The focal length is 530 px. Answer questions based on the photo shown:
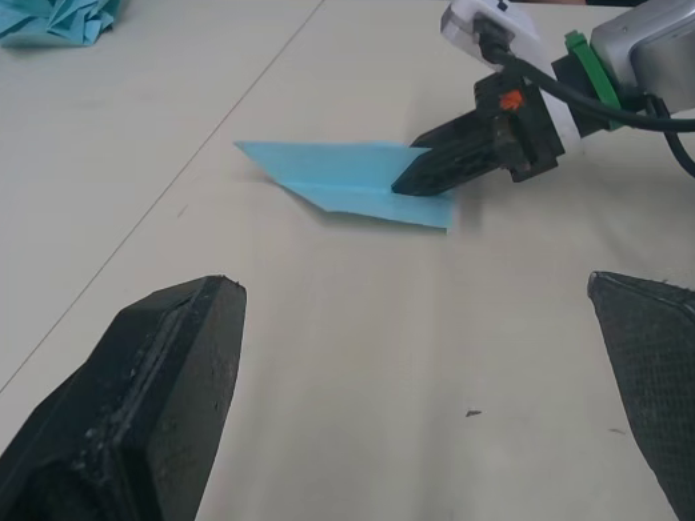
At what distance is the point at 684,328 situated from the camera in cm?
7.0

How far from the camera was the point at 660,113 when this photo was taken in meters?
0.25

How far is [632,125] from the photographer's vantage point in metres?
0.24

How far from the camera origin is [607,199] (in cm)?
31.8

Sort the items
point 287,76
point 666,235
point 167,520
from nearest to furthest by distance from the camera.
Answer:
point 167,520 → point 666,235 → point 287,76

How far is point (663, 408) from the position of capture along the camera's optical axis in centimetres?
7.5

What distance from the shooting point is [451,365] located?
24.8 centimetres

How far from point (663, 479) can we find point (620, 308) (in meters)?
0.03

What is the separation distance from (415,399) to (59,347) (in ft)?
0.59

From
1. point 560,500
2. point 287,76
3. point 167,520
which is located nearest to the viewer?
point 167,520

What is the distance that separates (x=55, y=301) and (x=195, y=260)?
77mm

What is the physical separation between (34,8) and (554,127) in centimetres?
55.6

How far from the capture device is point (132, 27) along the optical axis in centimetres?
57.7

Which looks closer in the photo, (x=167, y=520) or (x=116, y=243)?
(x=167, y=520)

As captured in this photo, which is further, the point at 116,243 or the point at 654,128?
the point at 116,243

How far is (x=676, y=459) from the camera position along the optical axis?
0.238 ft

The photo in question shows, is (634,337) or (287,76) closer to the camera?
(634,337)

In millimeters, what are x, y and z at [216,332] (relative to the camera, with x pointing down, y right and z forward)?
(11, -20, 82)

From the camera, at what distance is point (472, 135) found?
28.8cm

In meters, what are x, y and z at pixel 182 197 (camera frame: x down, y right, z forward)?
(-0.041, -0.108, 0.348)

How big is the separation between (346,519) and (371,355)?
7.5cm

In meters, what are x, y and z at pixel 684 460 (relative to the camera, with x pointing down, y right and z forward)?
(0.028, 0.047, 0.071)

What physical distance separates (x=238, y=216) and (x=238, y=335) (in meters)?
0.24
